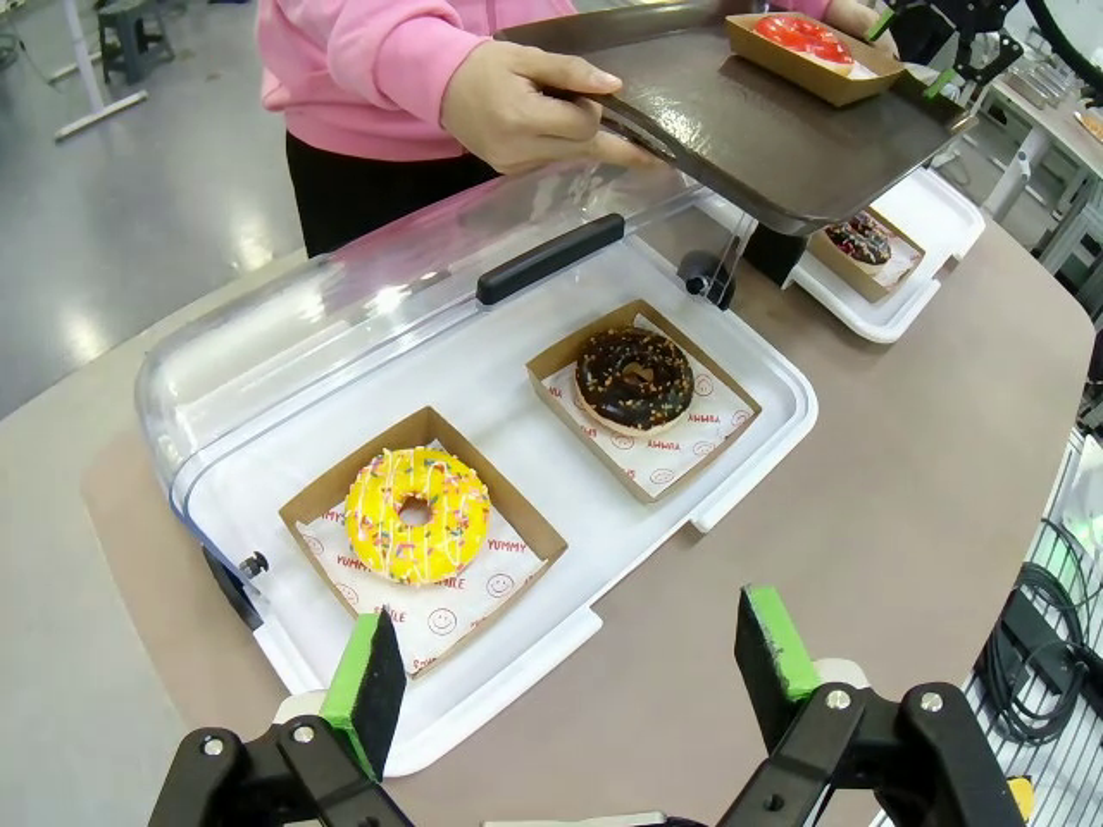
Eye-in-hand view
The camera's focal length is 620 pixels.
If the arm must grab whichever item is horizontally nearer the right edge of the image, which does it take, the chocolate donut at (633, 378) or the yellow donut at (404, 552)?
the chocolate donut

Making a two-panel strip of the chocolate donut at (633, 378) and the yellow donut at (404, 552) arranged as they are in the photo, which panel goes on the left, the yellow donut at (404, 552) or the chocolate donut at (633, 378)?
the yellow donut

